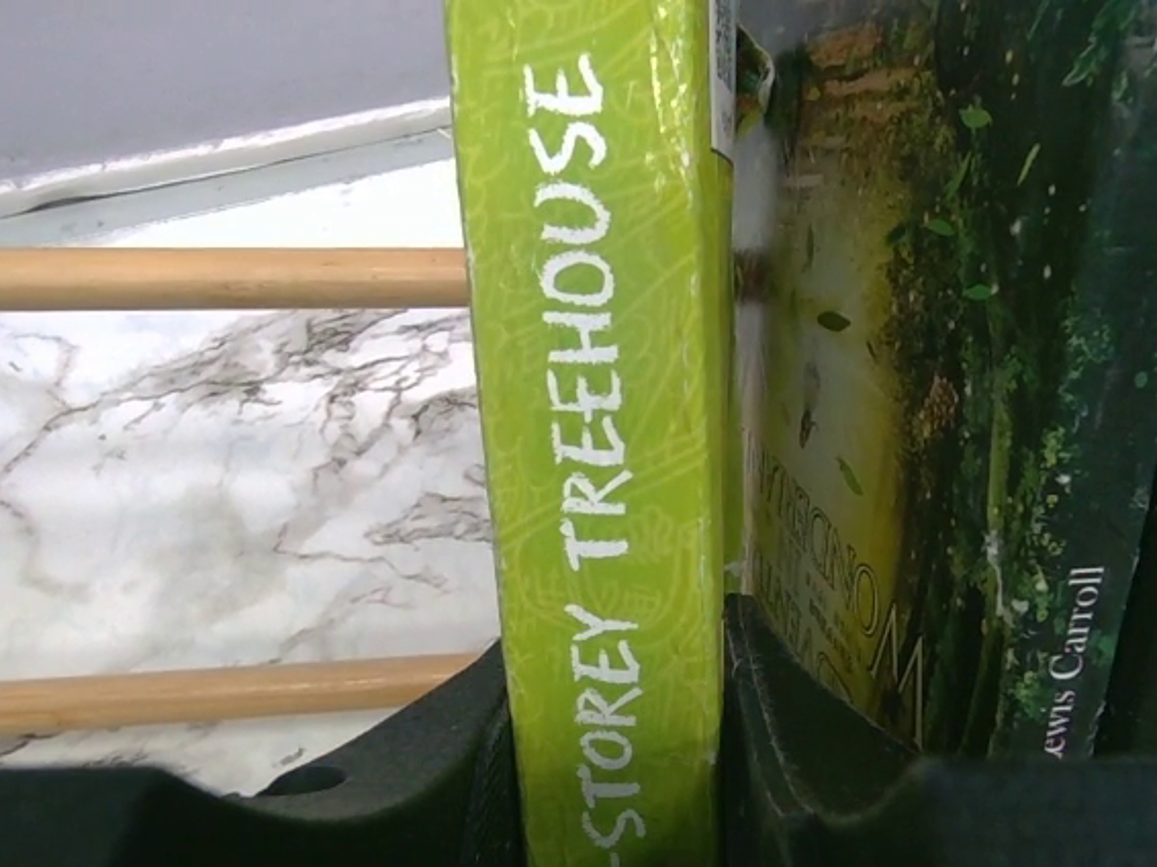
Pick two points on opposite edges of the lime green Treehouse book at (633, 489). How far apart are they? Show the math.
Physical size ≈ 2.3 cm
Edges: (489, 489), (726, 489)
Apparent size = 726 − 489 = 237 px
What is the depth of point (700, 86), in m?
0.078
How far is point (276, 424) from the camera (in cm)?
33.3
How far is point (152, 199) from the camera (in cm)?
37.1
